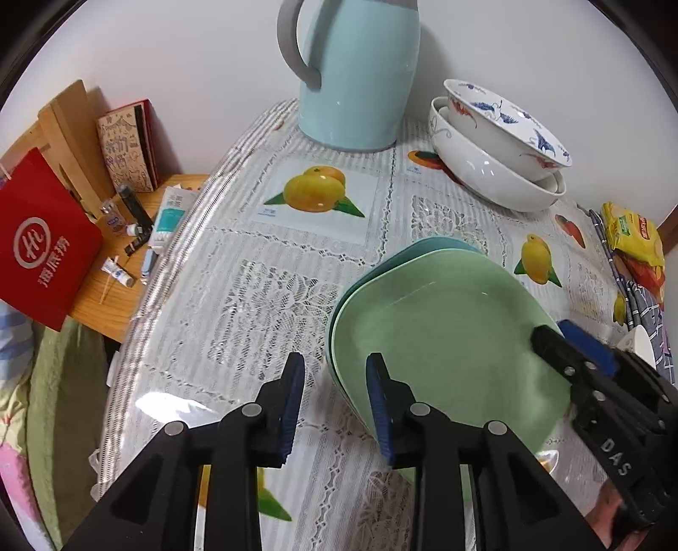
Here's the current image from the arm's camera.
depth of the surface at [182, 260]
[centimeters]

18.2 cm

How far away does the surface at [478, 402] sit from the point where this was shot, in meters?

0.142 m

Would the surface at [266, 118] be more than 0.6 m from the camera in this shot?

no

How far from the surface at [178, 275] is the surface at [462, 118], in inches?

12.0 in

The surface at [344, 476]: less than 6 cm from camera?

no

